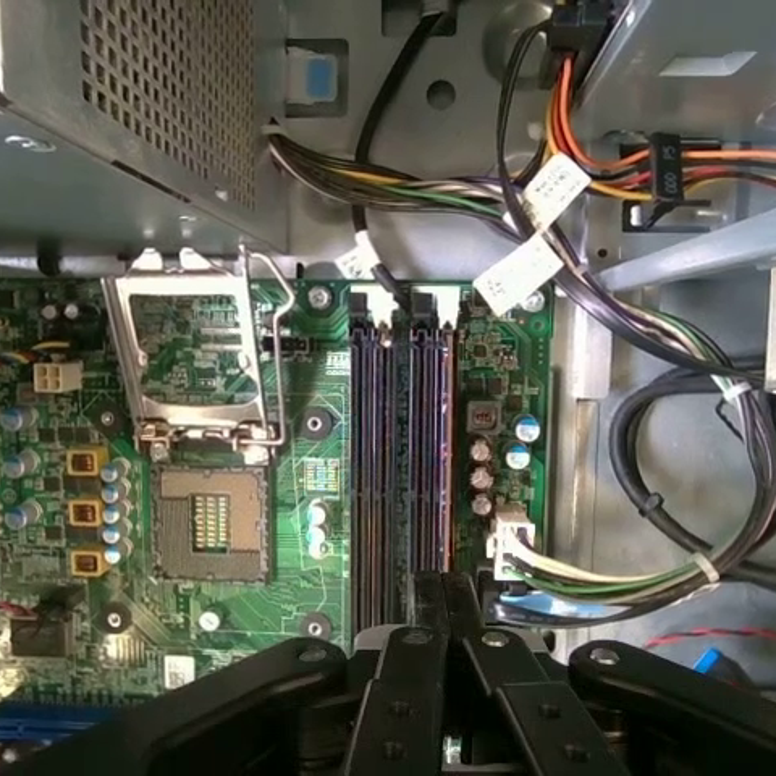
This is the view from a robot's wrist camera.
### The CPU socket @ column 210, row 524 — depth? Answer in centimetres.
around 22.9 centimetres

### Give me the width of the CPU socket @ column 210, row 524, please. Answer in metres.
around 0.041 metres

